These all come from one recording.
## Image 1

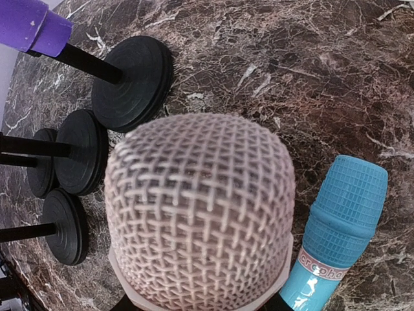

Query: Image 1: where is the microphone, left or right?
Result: Right.
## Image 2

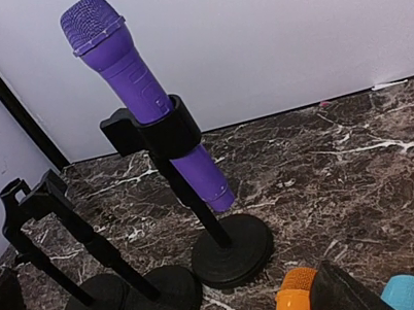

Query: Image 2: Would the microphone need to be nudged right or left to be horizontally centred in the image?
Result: Right.
